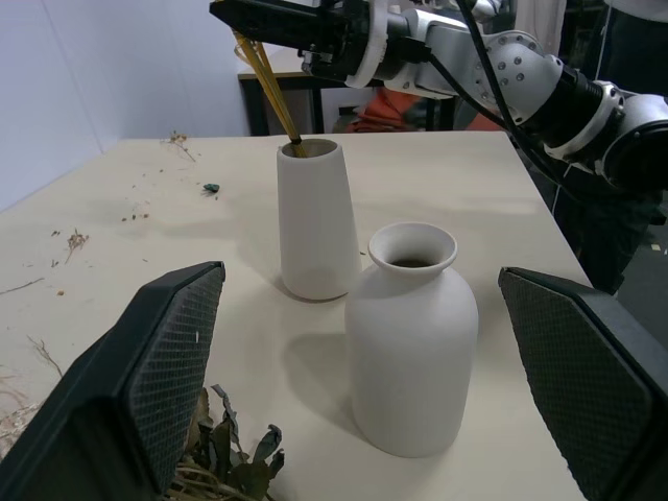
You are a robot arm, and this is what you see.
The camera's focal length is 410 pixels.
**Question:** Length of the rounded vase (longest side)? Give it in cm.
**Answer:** approx. 14.5cm

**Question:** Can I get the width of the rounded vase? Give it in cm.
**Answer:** approx. 7.1cm

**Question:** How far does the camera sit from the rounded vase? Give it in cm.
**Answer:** approx. 21.1cm

